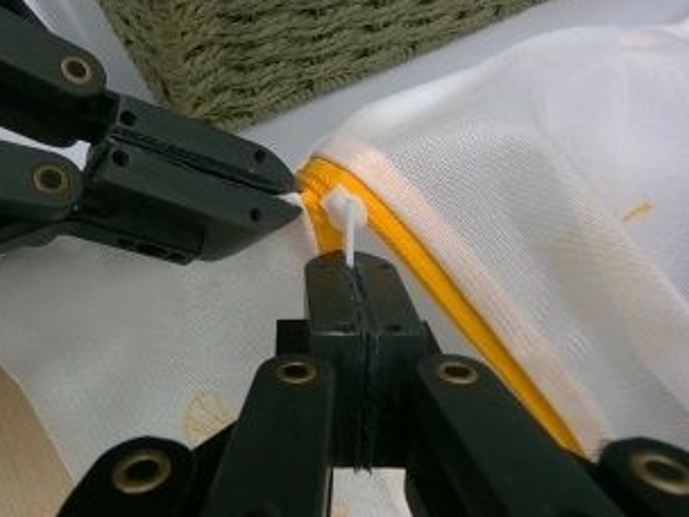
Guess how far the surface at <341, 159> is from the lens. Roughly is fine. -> 0.11 m
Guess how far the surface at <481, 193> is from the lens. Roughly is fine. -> 0.11 m
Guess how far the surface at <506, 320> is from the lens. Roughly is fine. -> 0.11 m
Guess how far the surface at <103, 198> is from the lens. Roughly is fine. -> 0.09 m
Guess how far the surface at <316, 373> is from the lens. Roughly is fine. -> 0.06 m
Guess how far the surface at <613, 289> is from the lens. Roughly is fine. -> 0.12 m
